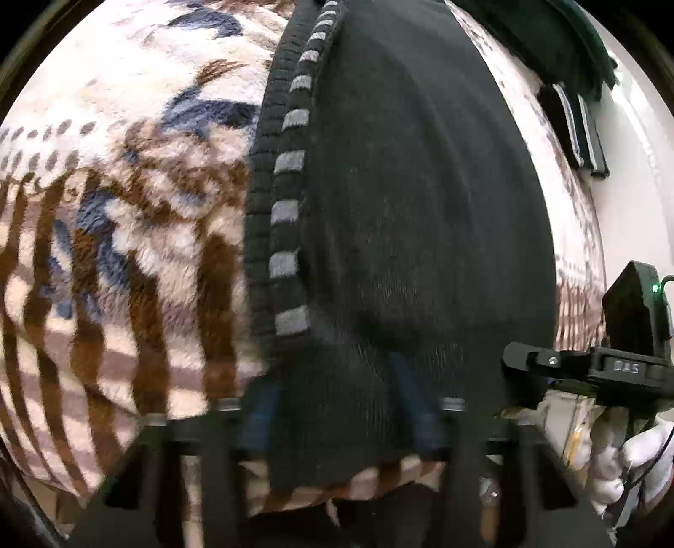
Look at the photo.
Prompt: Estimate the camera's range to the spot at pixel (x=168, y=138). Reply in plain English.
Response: 7.9 cm, roughly.

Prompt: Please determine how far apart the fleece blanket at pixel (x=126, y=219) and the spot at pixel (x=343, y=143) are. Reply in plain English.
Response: Estimated: 10.1 cm.

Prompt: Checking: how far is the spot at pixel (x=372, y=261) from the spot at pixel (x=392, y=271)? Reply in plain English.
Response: It comes to 1.0 cm.

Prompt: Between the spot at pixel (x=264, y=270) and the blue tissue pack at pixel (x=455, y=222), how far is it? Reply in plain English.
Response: The camera can't see the blue tissue pack from here.

